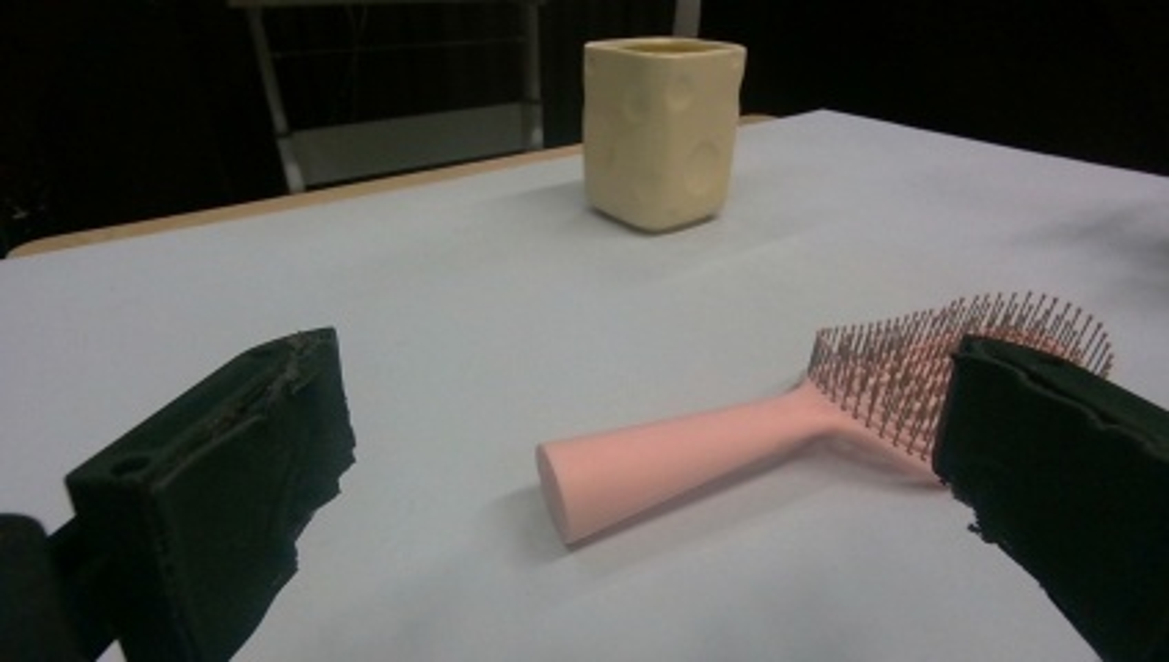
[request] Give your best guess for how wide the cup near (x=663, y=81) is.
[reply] 0.097 m
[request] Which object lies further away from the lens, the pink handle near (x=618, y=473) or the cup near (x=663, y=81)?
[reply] the cup
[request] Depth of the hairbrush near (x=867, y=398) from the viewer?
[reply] 0.218 m
